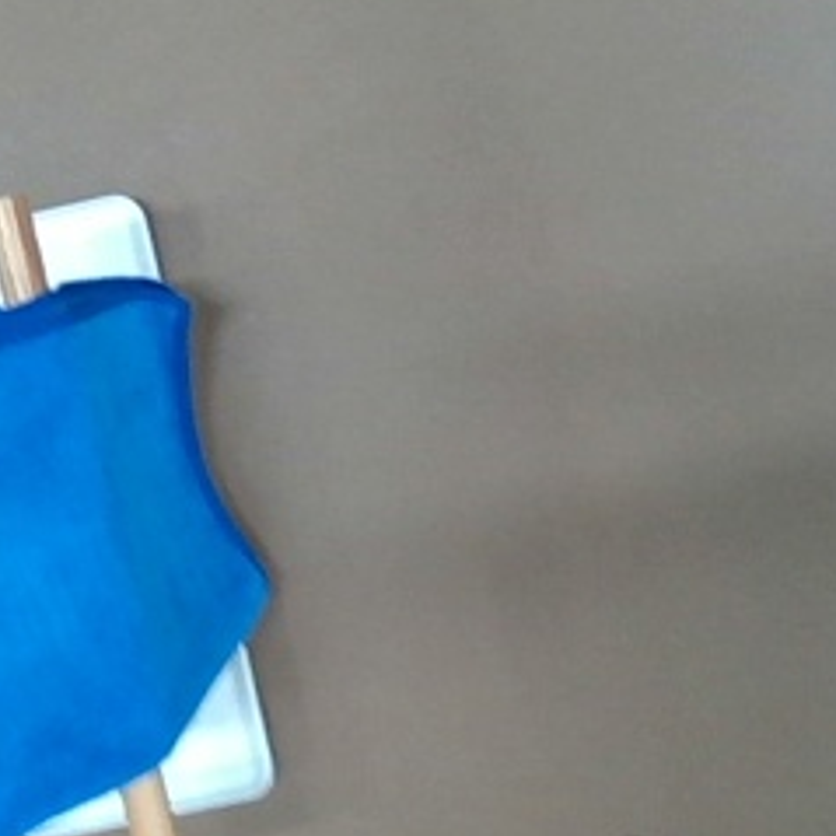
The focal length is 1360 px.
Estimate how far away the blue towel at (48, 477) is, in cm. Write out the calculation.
Real size ≈ 15.1 cm
Edges: (3, 313), (132, 779)
Apparent size = √((132 - 3)² + (779 - 313)²) = 484 px
Depth = focal length · real size / apparent size = 1360 · 15.1 / 484 = 42.4 cm
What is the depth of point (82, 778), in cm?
41.8
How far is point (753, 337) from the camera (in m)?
0.53
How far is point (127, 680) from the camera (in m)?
0.43
